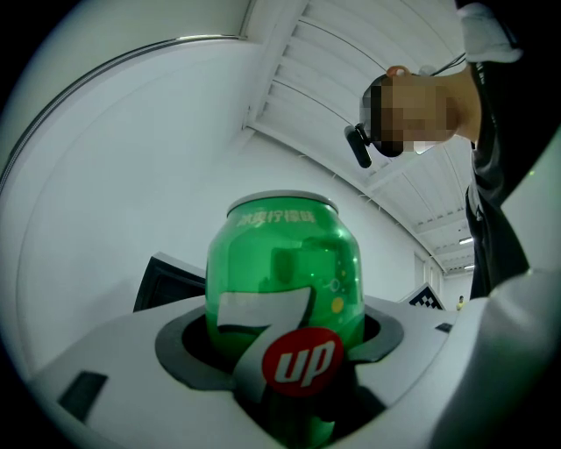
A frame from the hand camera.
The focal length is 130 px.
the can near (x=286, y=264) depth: 0.07 m
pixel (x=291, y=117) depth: 1.42 m
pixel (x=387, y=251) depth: 1.91 m
